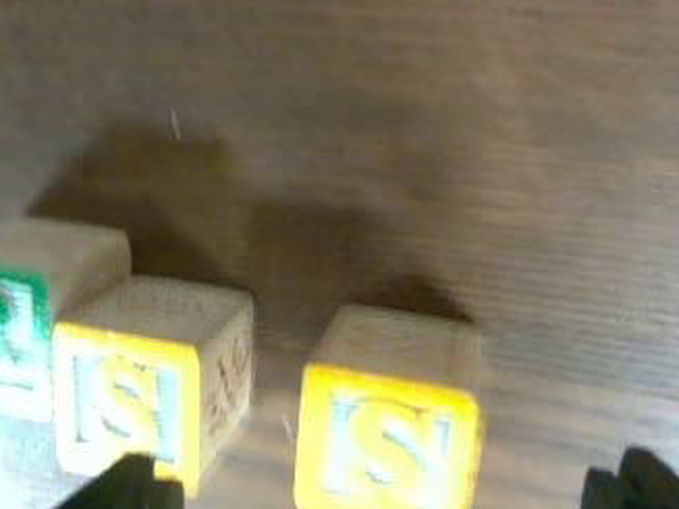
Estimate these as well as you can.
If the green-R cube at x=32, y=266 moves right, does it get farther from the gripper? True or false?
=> false
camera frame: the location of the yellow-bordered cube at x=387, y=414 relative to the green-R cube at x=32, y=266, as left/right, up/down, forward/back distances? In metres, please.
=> right 0.068 m, down 0.026 m and back 0.010 m
